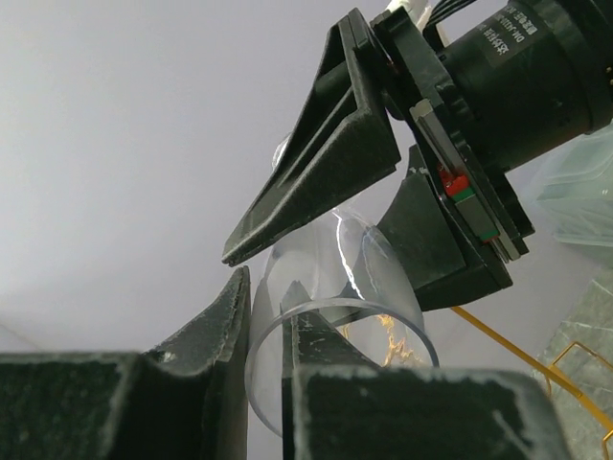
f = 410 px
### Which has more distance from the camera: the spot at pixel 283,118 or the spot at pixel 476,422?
The spot at pixel 283,118.

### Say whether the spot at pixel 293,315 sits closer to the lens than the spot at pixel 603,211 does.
Yes

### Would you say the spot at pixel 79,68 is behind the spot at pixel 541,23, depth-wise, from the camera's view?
Yes

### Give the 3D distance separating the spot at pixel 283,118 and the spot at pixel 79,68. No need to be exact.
Looks like 13 inches.

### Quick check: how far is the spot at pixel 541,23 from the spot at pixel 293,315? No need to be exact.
5 inches or so.

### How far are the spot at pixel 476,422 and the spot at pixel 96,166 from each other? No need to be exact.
Somewhere around 30 inches.

